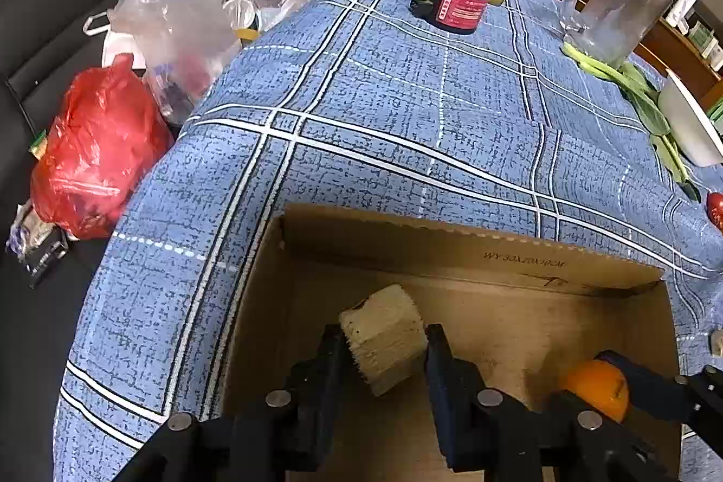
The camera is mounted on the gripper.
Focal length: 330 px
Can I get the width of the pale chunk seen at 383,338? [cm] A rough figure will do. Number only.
3
